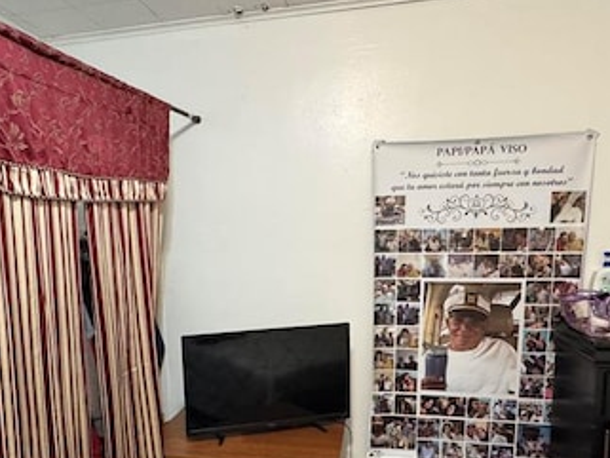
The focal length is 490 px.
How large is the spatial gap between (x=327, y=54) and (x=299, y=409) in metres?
1.49

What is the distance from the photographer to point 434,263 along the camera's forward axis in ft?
7.01

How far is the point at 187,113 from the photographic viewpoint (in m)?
2.22

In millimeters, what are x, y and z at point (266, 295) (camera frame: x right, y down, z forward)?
(-184, 317, 2217)

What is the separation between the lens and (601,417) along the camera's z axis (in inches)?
66.5

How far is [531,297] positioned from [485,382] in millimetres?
401

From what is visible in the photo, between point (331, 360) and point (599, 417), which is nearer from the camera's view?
point (599, 417)

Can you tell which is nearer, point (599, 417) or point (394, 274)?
point (599, 417)

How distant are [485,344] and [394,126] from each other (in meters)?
0.99

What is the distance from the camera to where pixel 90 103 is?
1454mm

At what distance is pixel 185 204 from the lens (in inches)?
89.2

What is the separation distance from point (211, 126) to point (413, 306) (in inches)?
47.0

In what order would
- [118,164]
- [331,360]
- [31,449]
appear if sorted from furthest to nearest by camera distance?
[331,360]
[118,164]
[31,449]

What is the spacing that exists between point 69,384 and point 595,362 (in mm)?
1685

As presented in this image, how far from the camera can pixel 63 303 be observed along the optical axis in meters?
1.29

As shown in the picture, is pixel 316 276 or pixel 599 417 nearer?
pixel 599 417

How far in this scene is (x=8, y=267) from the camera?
3.62ft

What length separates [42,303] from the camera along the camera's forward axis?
1.21m

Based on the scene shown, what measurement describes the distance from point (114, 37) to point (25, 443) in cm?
186

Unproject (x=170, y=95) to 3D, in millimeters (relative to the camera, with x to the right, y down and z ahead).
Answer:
(-624, -582, 2279)

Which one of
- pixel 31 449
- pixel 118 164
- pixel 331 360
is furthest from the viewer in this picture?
pixel 331 360

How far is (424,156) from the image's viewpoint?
2.15 m

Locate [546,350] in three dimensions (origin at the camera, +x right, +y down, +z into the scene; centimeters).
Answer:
(98, 52, 208)
